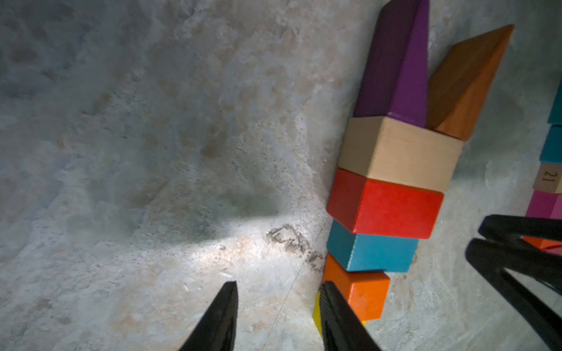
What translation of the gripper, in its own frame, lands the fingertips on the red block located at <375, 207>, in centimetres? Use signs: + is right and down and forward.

(5.3, -2.7, 2.7)

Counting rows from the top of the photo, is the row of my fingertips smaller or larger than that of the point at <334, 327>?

Smaller.

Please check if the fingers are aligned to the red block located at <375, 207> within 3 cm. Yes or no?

No.

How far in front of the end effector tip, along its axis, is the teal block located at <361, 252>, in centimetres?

2.4

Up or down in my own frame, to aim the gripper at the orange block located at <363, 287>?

down

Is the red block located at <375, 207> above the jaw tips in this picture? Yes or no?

Yes.

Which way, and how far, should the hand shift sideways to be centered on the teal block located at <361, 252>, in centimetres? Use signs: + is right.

5.1

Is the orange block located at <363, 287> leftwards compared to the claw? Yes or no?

No.

